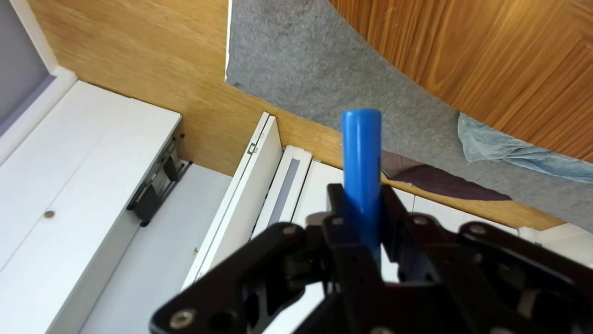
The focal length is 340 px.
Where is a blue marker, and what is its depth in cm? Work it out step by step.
Location: (361, 119)
Edges: (344, 187), (380, 187)
Size in the image = 380 - 344 = 36 px
Real size ≈ 1.6 cm
Distance = focal length · real size / size in the image = 340 · 1.6 / 36 = 15.1 cm
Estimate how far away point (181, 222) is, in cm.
249.0
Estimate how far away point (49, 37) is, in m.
2.185
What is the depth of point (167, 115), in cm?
250.3
